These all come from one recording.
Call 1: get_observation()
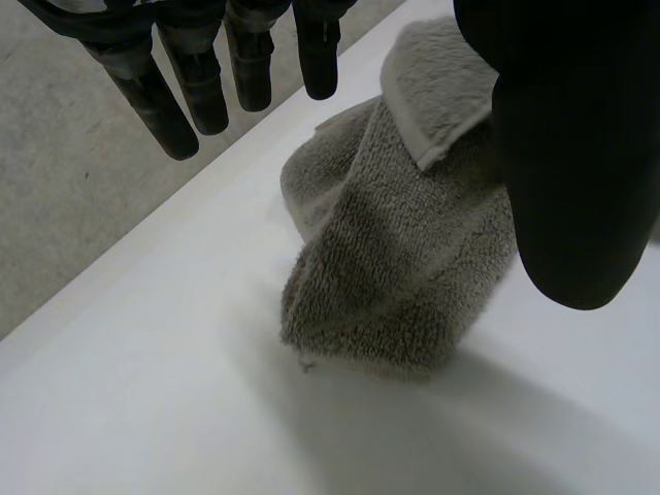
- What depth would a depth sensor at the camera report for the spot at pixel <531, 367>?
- Around 10.1 inches.
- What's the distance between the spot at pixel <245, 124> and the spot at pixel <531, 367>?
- Straight line: 23.6 inches.
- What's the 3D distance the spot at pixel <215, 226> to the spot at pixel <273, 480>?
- Estimated: 13.1 inches.
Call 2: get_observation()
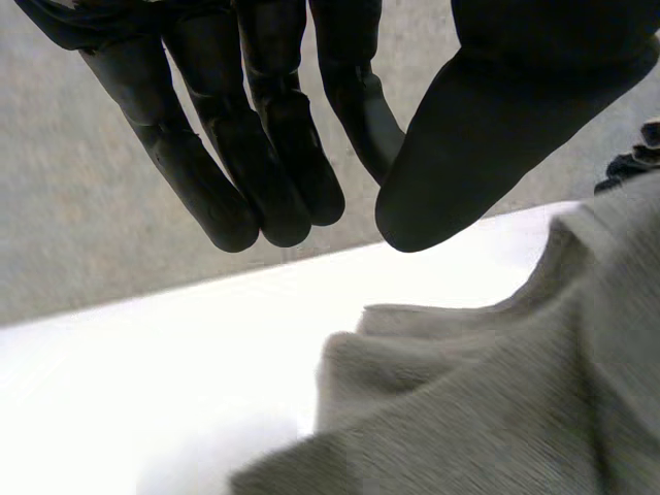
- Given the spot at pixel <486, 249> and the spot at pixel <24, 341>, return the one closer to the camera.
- That would be the spot at pixel <24, 341>.
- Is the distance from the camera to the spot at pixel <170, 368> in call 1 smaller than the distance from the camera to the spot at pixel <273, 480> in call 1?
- no
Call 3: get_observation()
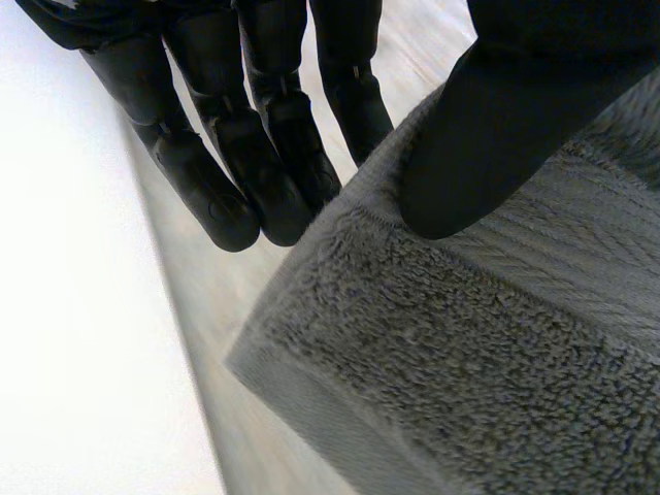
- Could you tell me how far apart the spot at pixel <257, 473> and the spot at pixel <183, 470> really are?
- I get 3.8 inches.
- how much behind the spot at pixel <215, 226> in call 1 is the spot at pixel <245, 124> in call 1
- The spot at pixel <245, 124> in call 1 sits 6.9 inches further back.
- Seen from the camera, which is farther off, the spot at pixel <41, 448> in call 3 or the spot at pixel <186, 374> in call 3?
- I'd go with the spot at pixel <186, 374> in call 3.
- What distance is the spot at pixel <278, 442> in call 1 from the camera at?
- Maybe 11.4 inches.
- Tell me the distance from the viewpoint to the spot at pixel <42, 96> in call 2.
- Estimated at 21.0 inches.
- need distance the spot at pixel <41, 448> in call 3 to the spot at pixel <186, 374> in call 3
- Estimated: 8.3 inches.
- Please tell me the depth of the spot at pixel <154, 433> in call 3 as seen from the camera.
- The camera is 21.1 inches from the spot at pixel <154, 433> in call 3.
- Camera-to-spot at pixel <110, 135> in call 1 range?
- 23.3 inches or so.
